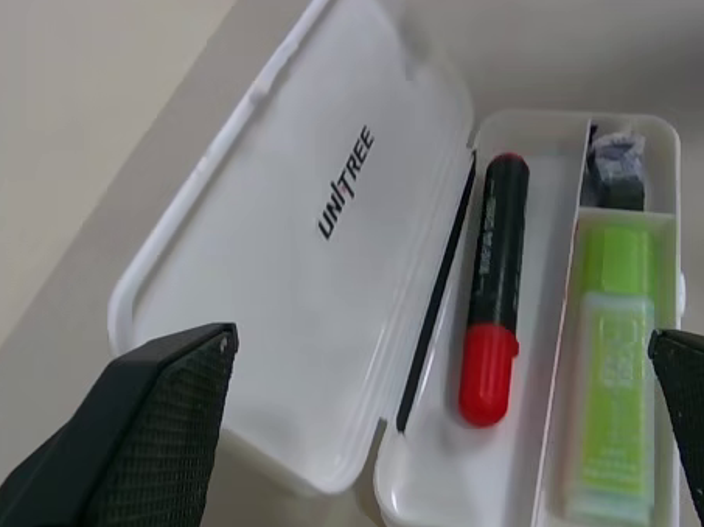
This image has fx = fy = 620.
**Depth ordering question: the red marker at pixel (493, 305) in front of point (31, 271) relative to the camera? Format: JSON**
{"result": true}

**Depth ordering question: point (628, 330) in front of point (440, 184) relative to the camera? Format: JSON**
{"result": true}

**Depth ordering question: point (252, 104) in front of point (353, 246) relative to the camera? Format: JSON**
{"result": true}

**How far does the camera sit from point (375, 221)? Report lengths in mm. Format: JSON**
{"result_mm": 206}

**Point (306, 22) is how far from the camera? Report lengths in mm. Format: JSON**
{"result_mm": 189}

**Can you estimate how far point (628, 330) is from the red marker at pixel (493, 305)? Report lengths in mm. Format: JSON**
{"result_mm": 46}

